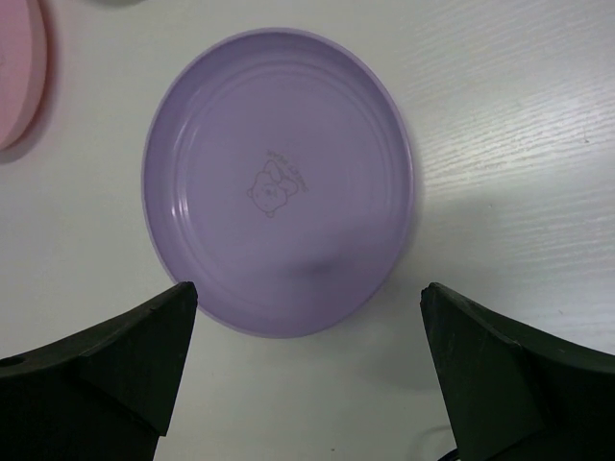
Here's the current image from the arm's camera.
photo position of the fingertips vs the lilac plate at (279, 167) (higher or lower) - lower
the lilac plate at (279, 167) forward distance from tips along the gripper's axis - 12.6 cm
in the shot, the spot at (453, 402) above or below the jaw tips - below
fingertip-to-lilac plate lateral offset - 2.0 cm to the left
